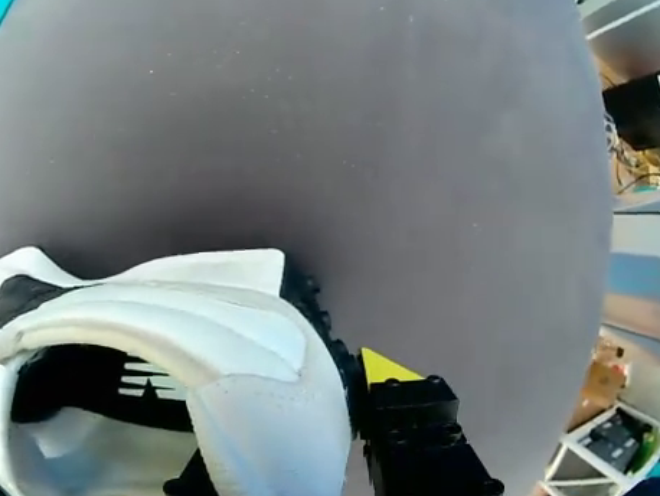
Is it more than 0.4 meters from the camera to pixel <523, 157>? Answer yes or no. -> no
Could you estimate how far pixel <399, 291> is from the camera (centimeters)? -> about 17.5 centimeters
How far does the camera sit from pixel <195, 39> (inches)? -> about 5.7 inches
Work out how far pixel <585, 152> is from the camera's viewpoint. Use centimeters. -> about 18.9 centimeters
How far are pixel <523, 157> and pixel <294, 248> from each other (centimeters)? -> about 17.1 centimeters
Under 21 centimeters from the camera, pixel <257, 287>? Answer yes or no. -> yes
